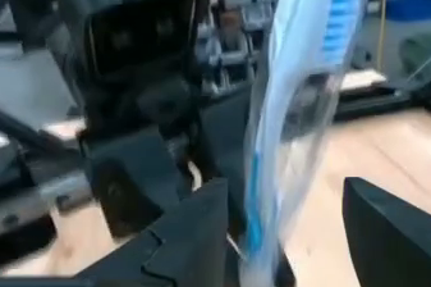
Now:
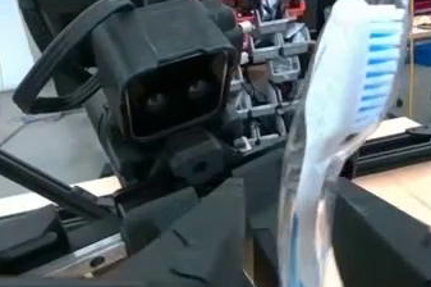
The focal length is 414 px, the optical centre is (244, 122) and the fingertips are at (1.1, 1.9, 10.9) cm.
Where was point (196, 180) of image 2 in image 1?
[162, 119]
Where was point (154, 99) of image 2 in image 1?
[119, 36]
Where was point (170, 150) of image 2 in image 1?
[137, 89]
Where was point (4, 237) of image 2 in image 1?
out of view
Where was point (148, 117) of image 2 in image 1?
[114, 54]
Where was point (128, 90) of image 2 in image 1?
[92, 26]
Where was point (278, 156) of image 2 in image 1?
[245, 100]
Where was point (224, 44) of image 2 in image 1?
out of view
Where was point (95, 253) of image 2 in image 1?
[60, 191]
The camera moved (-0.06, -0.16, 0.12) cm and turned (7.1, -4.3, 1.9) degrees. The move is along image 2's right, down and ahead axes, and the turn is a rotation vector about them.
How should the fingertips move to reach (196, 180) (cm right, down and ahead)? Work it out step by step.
Match in image 1: (162, 119)
Lens distortion: small
With the camera's turn undone = (162, 119) rotated by (-7.1, 4.3, -1.9) degrees = (194, 172)
Parallax in y = 172 - 180 = -8 px, too small to triangulate
Depth by eye ≈ 18.5 cm
Right of the camera = (x - centre x) * depth / focal length = (196 - 244) * 18.5 / 414 = -2.1 cm
Down from the camera = (y - centre y) * depth / focal length = (180 - 122) * 18.5 / 414 = 2.6 cm
From the fingertips = (right, down, depth) - fingertips = (-2.1, 2.6, 18.5) - (1.1, 1.9, 10.9) = (-3.2, 0.7, 7.6) cm
If I closed now, would that point be between the fingertips? no
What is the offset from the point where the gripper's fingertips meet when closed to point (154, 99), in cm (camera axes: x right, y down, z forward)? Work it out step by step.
Match in image 1: (119, 36)
Lens distortion: small
With the camera's turn undone = (119, 36) rotated by (-7.1, 4.3, -1.9) degrees = (152, 93)
Parallax in y = 93 - 99 = -6 px, too small to triangulate
Depth by eye ≈ 16.9 cm
Right of the camera = (x - centre x) * depth / focal length = (154 - 244) * 16.9 / 414 = -3.7 cm
Down from the camera = (y - centre y) * depth / focal length = (99 - 122) * 16.9 / 414 = -0.9 cm
From the fingertips = (right, down, depth) - fingertips = (-3.7, -0.9, 16.9) - (1.1, 1.9, 10.9) = (-4.8, -2.8, 6.0) cm
If I closed now, would that point be between the fingertips? no
